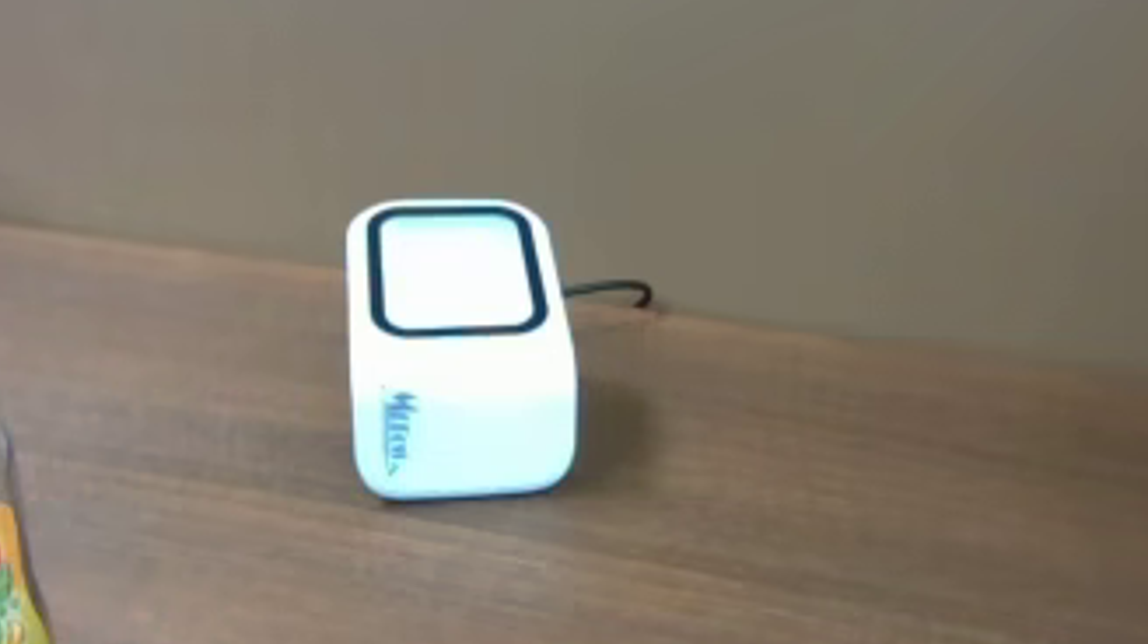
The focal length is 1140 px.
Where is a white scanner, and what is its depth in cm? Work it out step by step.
Location: (463, 348)
Edge pixels: (353, 352), (573, 343)
Size in the image = sqrt((573 - 353)^2 + (352 - 343)^2) = 220 px
Real size ≈ 8.7 cm
Depth = focal length * real size / size in the image = 1140 * 8.7 / 220 = 45.1 cm
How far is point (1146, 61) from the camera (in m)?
0.54
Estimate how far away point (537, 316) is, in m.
0.47
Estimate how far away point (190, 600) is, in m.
0.40
